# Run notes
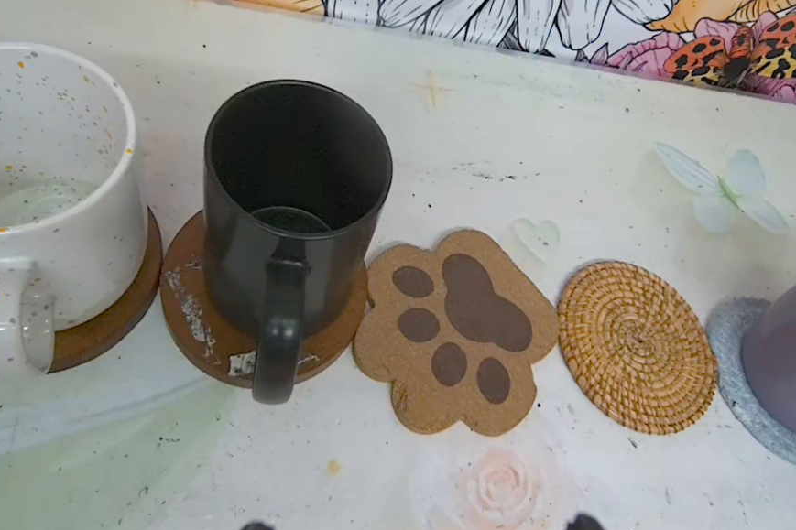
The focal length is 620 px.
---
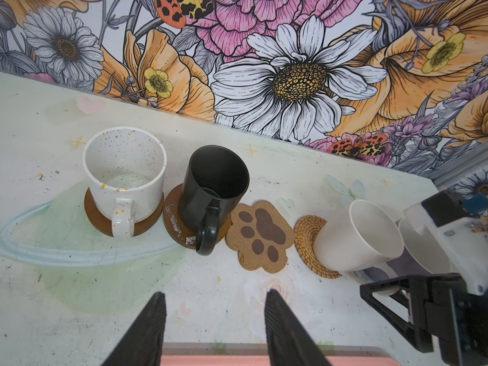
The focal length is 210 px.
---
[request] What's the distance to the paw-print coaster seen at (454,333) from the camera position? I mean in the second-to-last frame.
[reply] 0.355 m
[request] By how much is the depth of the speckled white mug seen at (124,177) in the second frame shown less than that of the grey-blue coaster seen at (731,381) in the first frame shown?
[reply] 0.071 m
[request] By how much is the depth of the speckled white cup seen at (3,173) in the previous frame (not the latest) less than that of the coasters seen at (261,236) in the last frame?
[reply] 0.054 m
